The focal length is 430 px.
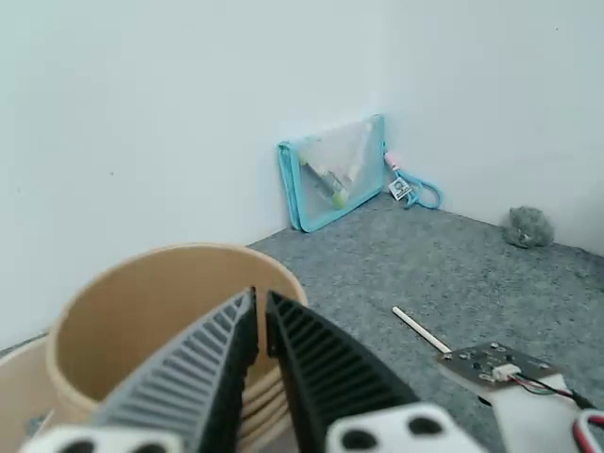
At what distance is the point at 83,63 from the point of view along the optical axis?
0.368 meters

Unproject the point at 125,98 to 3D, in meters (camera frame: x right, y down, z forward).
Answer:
(-0.166, -0.123, 0.404)

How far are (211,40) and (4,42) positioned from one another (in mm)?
197

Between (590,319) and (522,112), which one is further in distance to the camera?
(522,112)

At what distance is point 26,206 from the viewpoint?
14.46 inches

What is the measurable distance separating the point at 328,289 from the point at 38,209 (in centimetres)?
28.4

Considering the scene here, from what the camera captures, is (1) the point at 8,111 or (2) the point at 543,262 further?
(2) the point at 543,262

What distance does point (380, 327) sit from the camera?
0.395 metres

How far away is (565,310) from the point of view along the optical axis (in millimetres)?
415

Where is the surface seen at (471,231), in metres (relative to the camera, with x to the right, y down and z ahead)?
(0.229, 0.004, 0.576)

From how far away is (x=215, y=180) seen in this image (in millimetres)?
507

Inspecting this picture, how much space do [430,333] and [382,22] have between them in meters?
0.481

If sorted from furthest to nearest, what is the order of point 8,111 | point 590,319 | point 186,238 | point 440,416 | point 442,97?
point 442,97 > point 186,238 > point 590,319 > point 8,111 > point 440,416

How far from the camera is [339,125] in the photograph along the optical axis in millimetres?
636

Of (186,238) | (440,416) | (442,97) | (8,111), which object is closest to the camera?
(440,416)

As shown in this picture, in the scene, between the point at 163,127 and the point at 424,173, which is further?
the point at 424,173

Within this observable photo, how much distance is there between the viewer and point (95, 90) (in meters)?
0.382

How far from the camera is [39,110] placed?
0.353m

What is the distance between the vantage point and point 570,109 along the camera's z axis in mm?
515

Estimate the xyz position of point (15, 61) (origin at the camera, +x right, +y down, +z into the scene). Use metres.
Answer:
(-0.221, -0.129, 0.330)

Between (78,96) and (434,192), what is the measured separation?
506 mm

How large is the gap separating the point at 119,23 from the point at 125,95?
0.204 ft

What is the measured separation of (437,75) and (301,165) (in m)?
0.241
